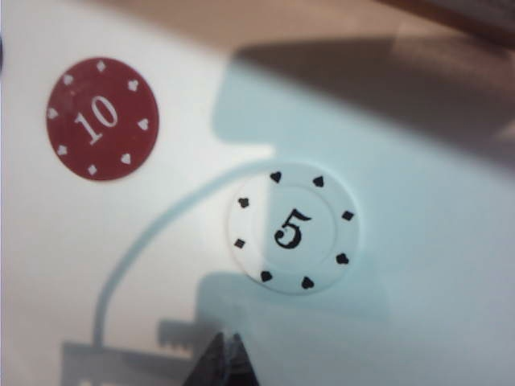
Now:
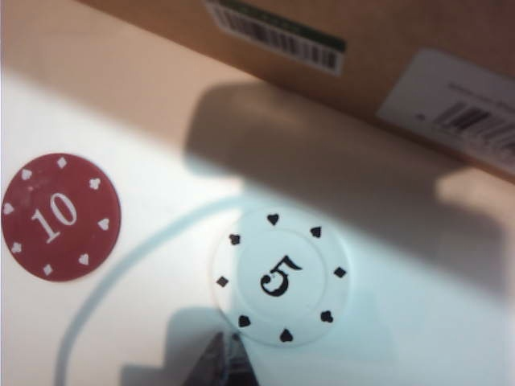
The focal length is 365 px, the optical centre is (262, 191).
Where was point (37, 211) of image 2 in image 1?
[80, 114]
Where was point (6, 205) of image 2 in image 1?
[51, 110]
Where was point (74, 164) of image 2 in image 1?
[112, 67]
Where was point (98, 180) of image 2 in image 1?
[136, 82]
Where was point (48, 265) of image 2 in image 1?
[92, 166]
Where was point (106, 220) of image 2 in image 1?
[145, 121]
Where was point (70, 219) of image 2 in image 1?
[111, 121]
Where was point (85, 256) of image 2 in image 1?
[127, 155]
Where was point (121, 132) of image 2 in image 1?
[157, 33]
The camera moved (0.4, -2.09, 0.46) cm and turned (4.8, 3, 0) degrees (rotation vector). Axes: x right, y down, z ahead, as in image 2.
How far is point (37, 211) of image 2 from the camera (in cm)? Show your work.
Match in image 1: (80, 114)
Lens distortion: small
Corrected for the turn = (80, 114) rotated by (-4.8, -3, 0) degrees = (58, 144)
Shift in y = 144 − 211 = -67 px
Pixels from centre = 144 − 191 = -47 px
Depth = (focal length × move down − pixels from centre × move ahead) ÷ shift = (365 × (-2.09) − (-47) × 0.46) ÷ (-67) = (-762.85 − (-21.62)) ÷ (-67) = -741.23 ÷ (-67) = 11.1 cm
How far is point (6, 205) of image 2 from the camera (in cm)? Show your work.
Match in image 1: (51, 110)
Lens distortion: small
Corrected for the turn = (51, 110) rotated by (-4.8, -3, 0) degrees = (28, 139)
Shift in y = 139 − 205 = -66 px
Pixels from centre = 139 − 191 = -52 px
Depth = (focal length × move down − pixels from centre × move ahead) ÷ shift = (365 × (-2.09) − (-52) × 0.46) ÷ (-66) = (-762.85 − (-23.92)) ÷ (-66) = -738.93 ÷ (-66) = 11.2 cm
